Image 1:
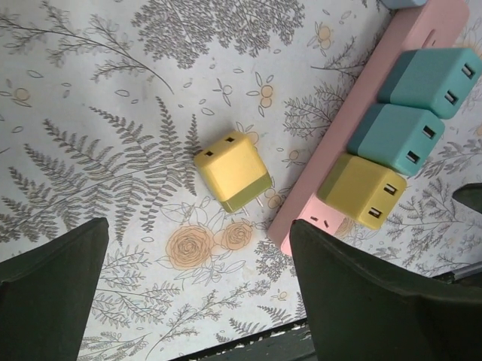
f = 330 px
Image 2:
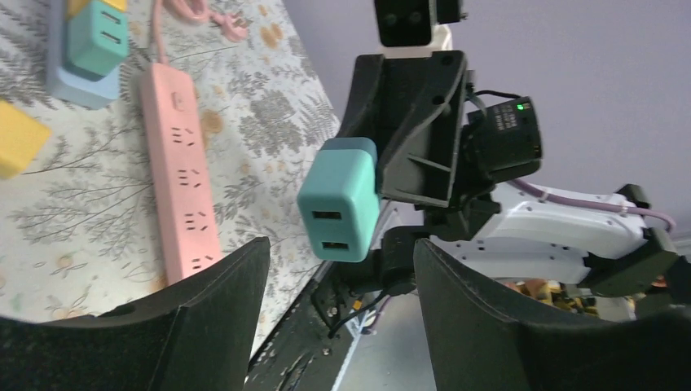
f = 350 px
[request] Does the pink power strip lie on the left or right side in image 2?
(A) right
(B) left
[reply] B
